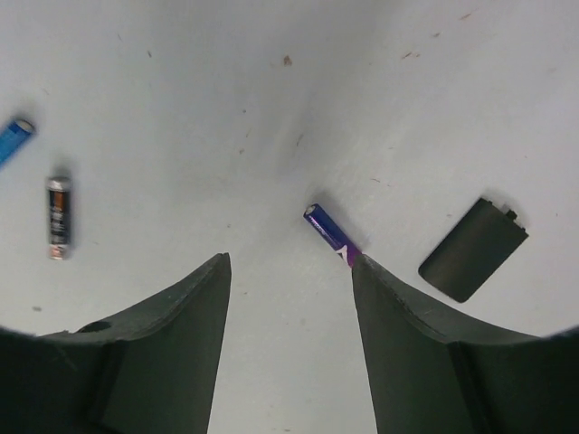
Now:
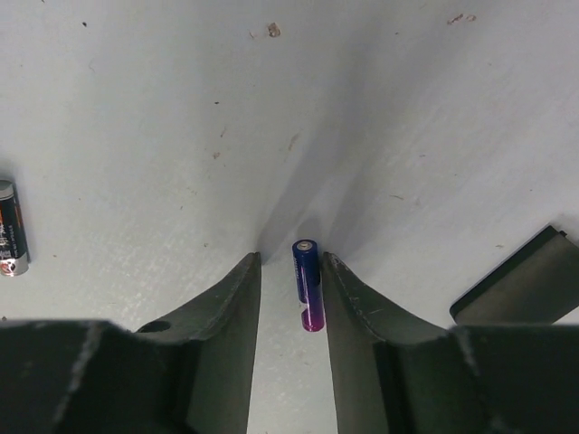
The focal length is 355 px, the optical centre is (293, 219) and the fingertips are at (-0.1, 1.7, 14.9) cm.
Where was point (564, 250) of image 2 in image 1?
[493, 215]
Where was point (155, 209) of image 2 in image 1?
[189, 197]
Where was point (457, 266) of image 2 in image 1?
[421, 233]
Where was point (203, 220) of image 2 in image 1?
[227, 204]
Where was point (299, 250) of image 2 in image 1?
[309, 214]
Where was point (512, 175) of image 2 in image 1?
[452, 161]
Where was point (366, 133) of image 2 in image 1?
[352, 133]
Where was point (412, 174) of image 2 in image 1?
[385, 162]
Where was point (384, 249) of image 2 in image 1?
[369, 221]
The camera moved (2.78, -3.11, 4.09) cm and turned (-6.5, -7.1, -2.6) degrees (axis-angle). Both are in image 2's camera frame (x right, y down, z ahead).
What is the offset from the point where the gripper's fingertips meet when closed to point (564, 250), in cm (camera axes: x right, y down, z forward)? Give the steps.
In image 1: (493, 215)
Lens distortion: small
With the camera's turn undone = (493, 215) rotated by (6.5, 7.1, 2.6) degrees = (558, 183)
Parallax in y = 183 - 250 = -67 px
Pixels from centre = 183 - 219 = -36 px
Depth = (focal length * move down - pixels from centre * move ahead) / parallax = (355 * (-3.11) - (-36) * 4.09) / (-67) = (-1104.05 - (-147.24)) / (-67) = -956.81 / (-67) = 14.3 cm
Right of the camera ~ 11.1 cm
Down from the camera ~ 1.3 cm
From the fingertips = (right, down, depth) - fingertips = (11.1, 1.3, 14.3) - (-0.1, 1.7, 14.9) = (11.2, -0.4, -0.6) cm
If I closed now, would that point be between the fingertips? no
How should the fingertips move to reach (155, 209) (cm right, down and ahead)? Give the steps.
In image 1: (189, 197)
Lens distortion: small
With the camera's turn undone = (189, 197) rotated by (6.5, 7.1, 2.6) degrees = (236, 154)
Parallax in x = 236 - 155 = 81 px
Pixels from centre = 236 - 293 = -57 px
Depth = (focal length * move right - pixels from centre * move ahead) / parallax = (355 * 2.78 - (-57) * 4.09) / 81 = (986.9 - (-233.13)) / 81 = 1220.03 / 81 = 15.1 cm
Right of the camera = (x - centre x) * depth / focal length = (155 - 293) * 15.1 / 355 = -5.9 cm
Down from the camera = (y - centre y) * depth / focal length = (209 - 219) * 15.1 / 355 = -0.4 cm
From the fingertips = (right, down, depth) - fingertips = (-5.9, -0.4, 15.1) - (-0.1, 1.7, 14.9) = (-5.8, -2.1, 0.2) cm
If I closed now, would that point be between the fingertips? no
